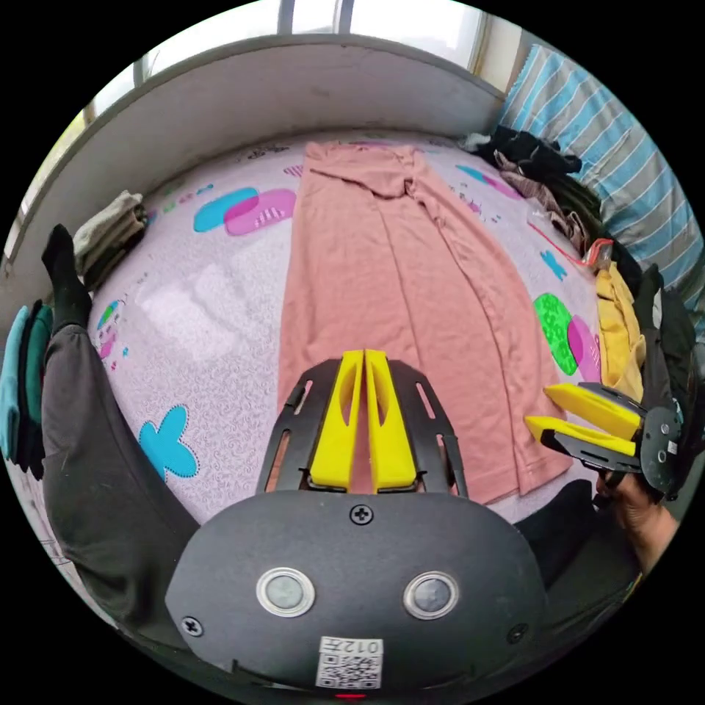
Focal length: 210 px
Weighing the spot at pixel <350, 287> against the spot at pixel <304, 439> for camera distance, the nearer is the spot at pixel <304, 439>.
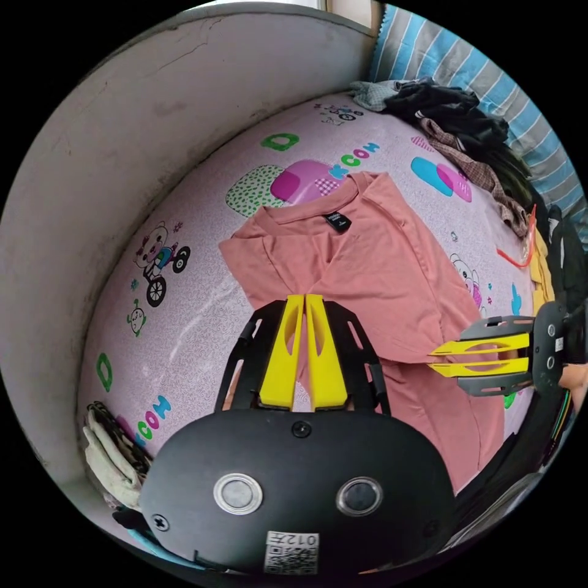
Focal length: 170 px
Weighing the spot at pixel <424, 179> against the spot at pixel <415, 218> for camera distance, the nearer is the spot at pixel <415, 218>.
